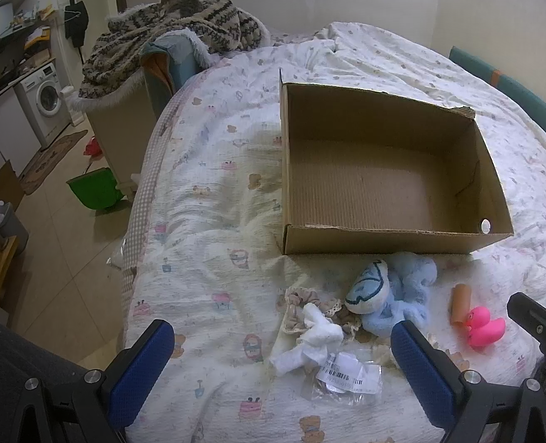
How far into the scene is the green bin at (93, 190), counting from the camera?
918 millimetres
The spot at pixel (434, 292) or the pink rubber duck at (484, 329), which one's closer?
The pink rubber duck at (484, 329)
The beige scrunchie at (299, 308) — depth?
238 millimetres
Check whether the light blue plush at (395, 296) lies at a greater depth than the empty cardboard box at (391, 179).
No
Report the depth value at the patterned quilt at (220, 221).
331 millimetres
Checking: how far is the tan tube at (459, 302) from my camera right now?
227 millimetres
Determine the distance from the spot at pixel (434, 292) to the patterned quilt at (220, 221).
282 millimetres
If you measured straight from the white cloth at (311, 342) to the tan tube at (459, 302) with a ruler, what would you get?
186 millimetres
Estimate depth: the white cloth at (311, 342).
193 millimetres
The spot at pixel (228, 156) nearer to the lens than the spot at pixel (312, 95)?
No
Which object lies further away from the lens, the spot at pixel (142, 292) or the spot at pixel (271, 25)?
The spot at pixel (271, 25)
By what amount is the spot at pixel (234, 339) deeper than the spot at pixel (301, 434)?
75 millimetres
